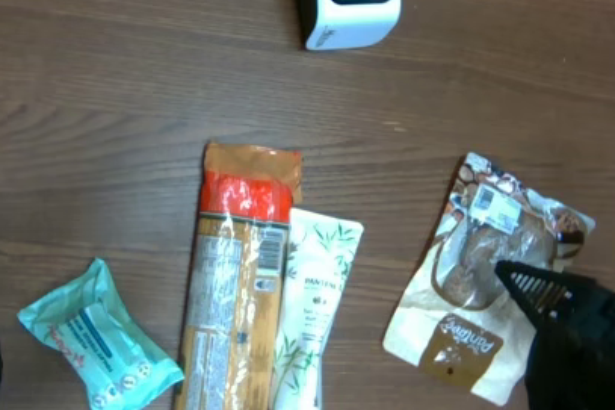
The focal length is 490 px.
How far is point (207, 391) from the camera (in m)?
0.426
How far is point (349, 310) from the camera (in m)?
0.501
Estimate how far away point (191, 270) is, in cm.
46.5
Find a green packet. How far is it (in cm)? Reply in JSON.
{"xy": [79, 323], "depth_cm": 40.3}
